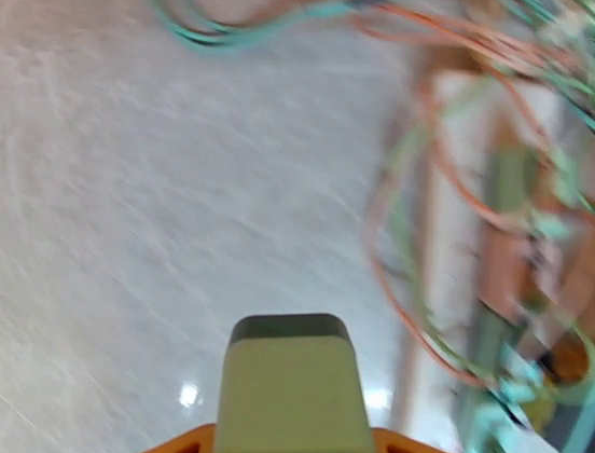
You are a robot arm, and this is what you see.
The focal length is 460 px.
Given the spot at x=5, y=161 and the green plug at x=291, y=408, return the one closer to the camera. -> The green plug at x=291, y=408 is closest.
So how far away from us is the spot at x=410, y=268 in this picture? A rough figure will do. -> It's roughly 27 centimeters from the lens.
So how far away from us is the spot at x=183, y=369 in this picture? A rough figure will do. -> It's roughly 27 centimeters from the lens.
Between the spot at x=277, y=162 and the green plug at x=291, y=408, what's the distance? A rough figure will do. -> That's roughly 20 centimeters.
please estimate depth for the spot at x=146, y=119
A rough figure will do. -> It's roughly 25 centimeters from the lens.
